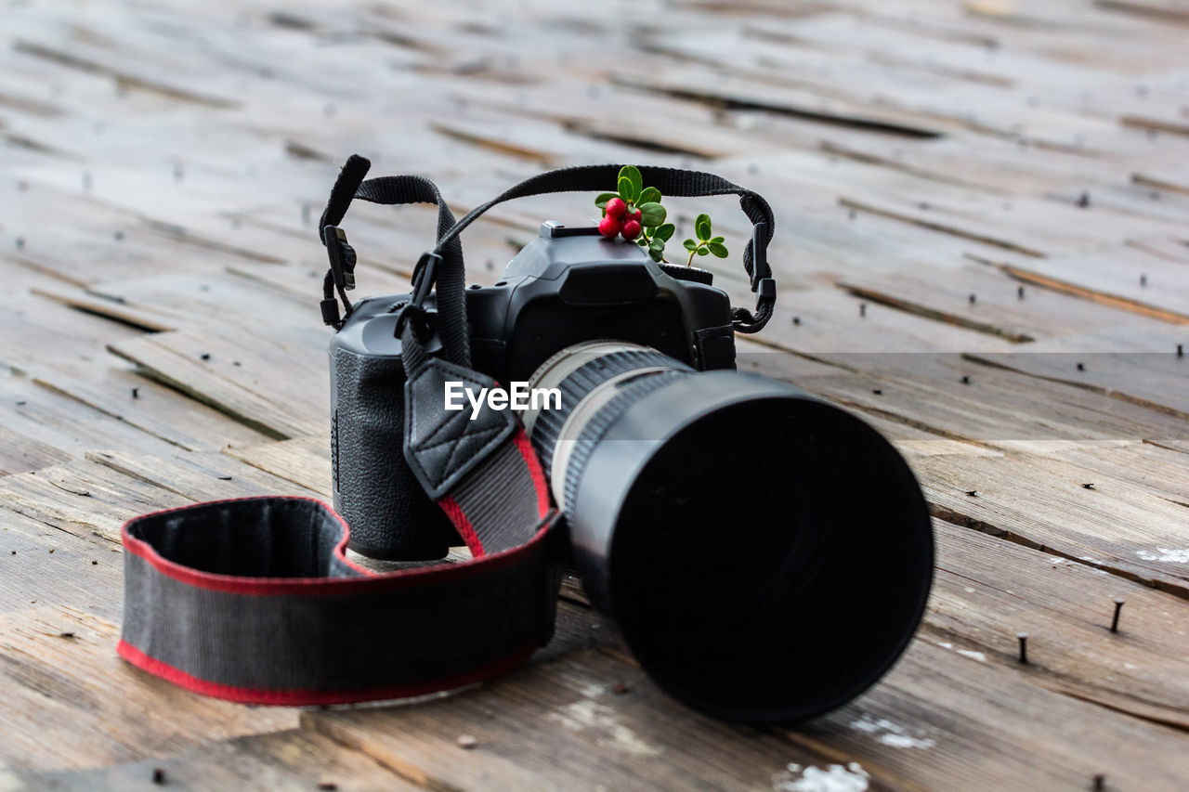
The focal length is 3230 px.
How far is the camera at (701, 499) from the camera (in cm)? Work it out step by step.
Endpoints: (552, 496), (925, 496)
True size: about 10.8 cm
Size in the image = 925 - 552 = 373 px
Distance = focal length * true size / size in the image = 3230 * 10.8 / 373 = 93.5 cm
